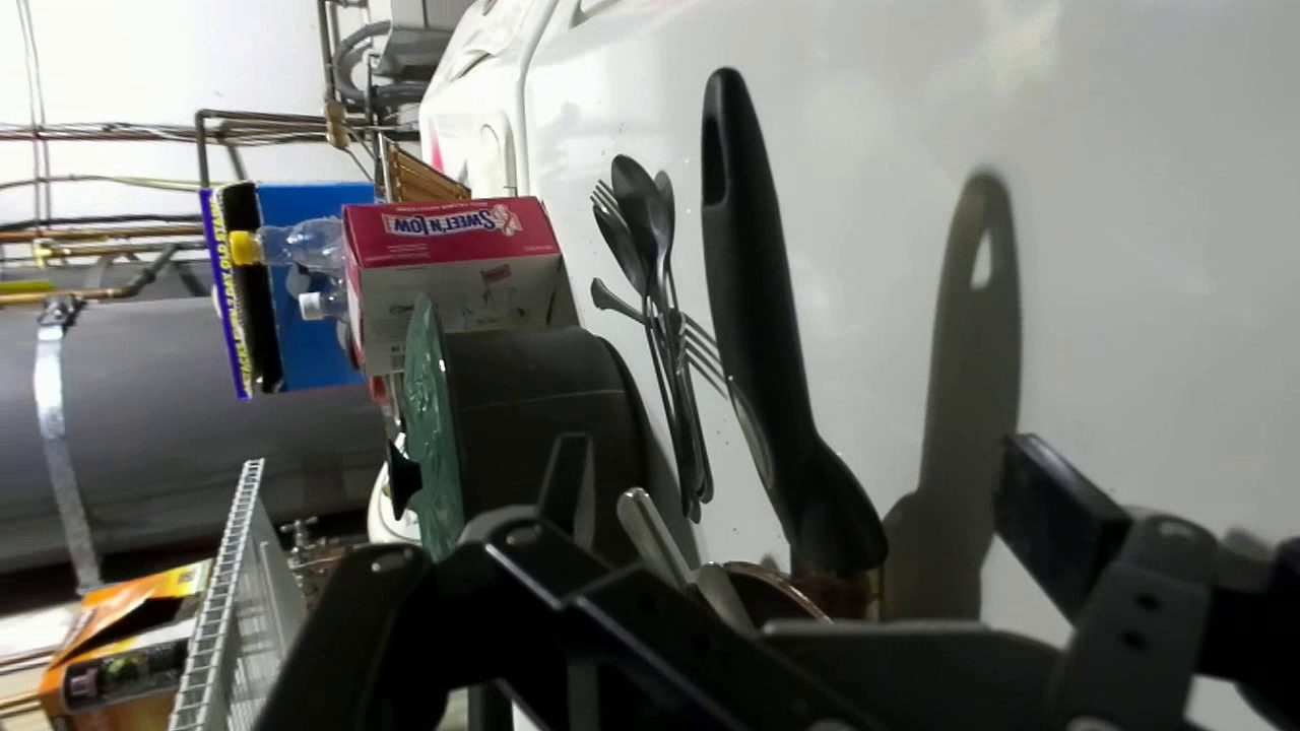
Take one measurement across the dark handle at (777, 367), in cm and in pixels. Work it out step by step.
Real size ≈ 14.4 cm
Endpoints: (703, 123), (841, 574)
Size in the image = sqrt((841 - 703)^2 + (574 - 123)^2) = 472 px
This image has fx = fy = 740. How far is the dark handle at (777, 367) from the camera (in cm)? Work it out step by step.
Depth = focal length * real size / size in the image = 740 * 14.4 / 472 = 22.6 cm
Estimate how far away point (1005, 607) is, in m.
0.22
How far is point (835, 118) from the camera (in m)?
0.26
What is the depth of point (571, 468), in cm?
13.9
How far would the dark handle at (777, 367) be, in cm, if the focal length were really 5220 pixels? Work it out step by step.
Depth = focal length * real size / size in the image = 5220 * 14.4 / 472 = 159.3 cm
